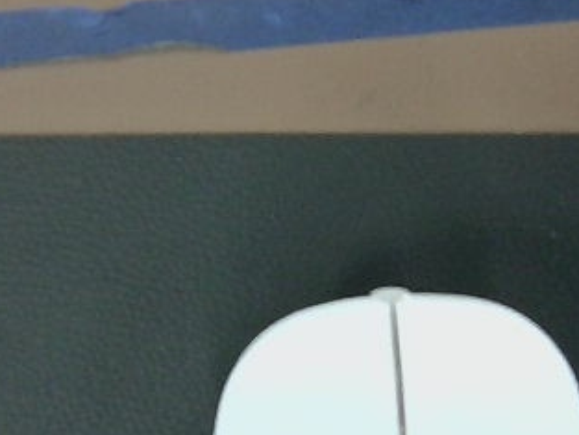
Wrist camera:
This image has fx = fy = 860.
How far from the surface at <97, 158> is the surface at <235, 30>? Answer in mm. Return JSON.
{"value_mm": 33}
depth from camera for the surface at <441, 43>
Answer in mm. Return JSON.
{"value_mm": 153}
What's the z-distance of the surface at <285, 395> from the camera? Answer in mm. Return JSON.
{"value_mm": 128}
What distance is the surface at <161, 187> from the camera at? Answer in mm. Return JSON.
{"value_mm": 155}
Would you say the surface at <282, 213> lies more than 67 millimeters from where the camera is? Return JSON.
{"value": true}
